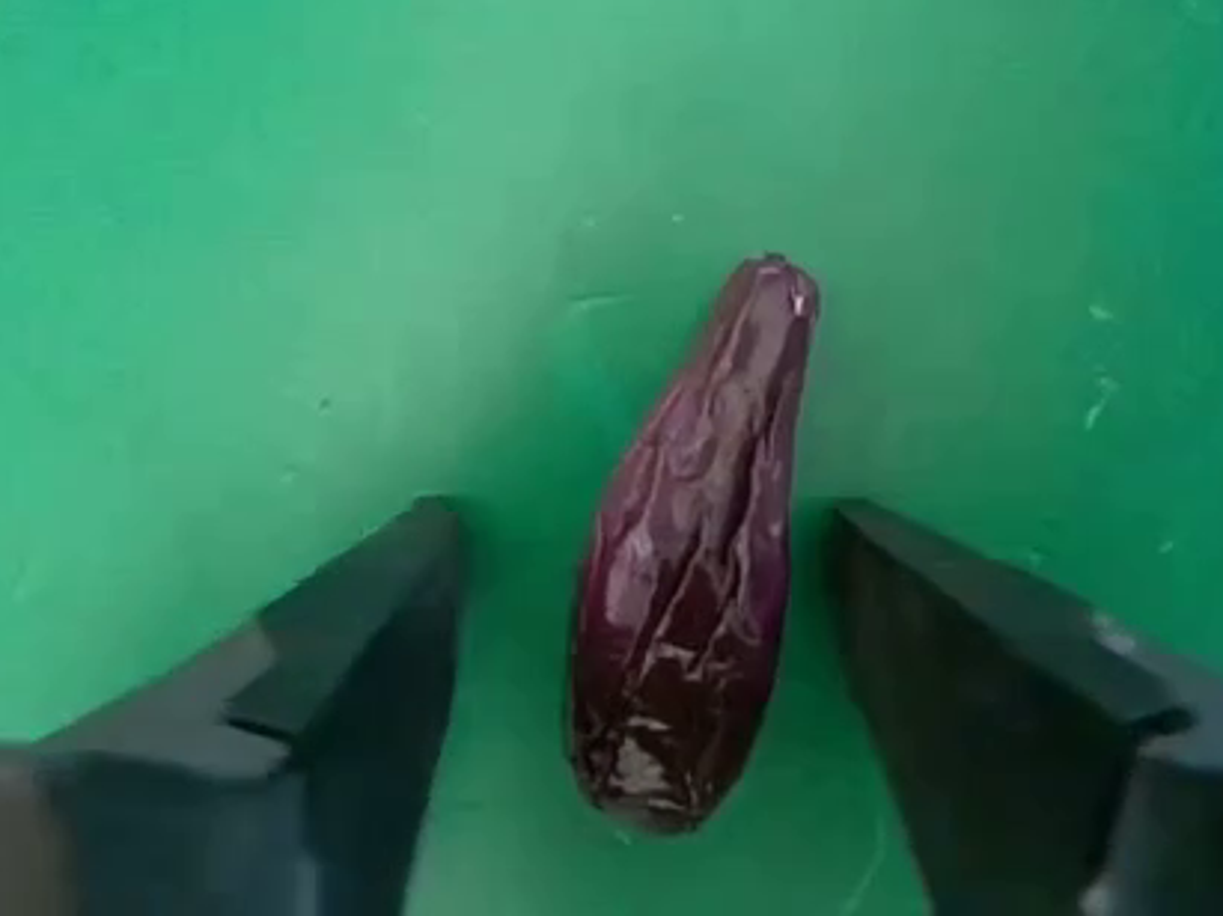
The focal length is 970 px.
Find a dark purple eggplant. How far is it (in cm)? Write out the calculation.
Position in the image: (688, 557)
Edges: (647, 826), (730, 276)
Apparent size = √((730 - 647)² + (826 - 276)²) = 556 px
Physical size ≈ 5.4 cm
Distance = focal length × physical size / apparent size = 970 × 5.4 / 556 = 9.4 cm
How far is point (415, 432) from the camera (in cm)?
10.9
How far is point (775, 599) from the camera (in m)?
0.090
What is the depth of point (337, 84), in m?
0.110
